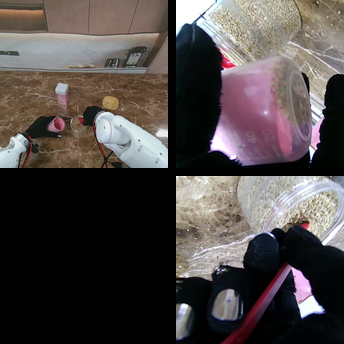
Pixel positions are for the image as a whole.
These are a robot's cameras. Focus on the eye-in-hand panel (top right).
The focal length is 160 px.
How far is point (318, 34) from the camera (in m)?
0.186
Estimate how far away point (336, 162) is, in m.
0.111
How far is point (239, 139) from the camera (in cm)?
8.9
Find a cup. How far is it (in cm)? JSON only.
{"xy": [264, 111], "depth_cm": 8.1}
